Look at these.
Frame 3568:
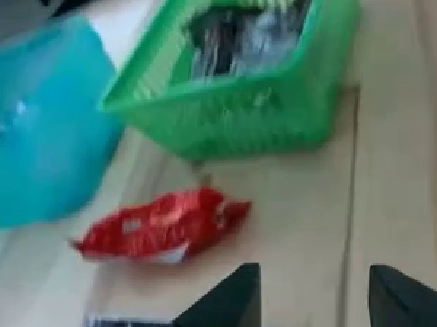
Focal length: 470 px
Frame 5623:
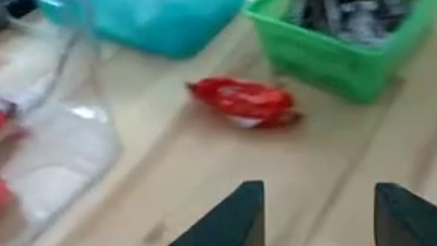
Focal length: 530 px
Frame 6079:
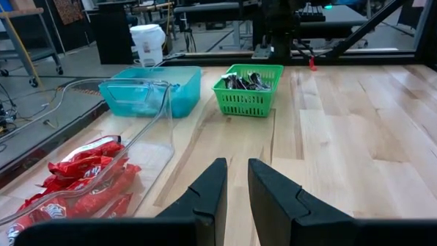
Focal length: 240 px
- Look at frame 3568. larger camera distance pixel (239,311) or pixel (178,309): Pixel (178,309)
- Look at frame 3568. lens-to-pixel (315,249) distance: 0.187 metres
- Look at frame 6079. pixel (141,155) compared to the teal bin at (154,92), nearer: Pixel (141,155)
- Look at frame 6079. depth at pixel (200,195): 0.069 metres
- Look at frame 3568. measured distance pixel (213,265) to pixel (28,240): 0.149 metres
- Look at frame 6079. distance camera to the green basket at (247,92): 0.408 metres
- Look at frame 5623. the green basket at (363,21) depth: 0.355 metres
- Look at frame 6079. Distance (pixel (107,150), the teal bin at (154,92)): 0.142 metres
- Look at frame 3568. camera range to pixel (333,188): 0.205 metres
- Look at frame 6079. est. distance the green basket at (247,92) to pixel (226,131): 0.076 metres
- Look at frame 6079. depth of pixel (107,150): 0.345 metres
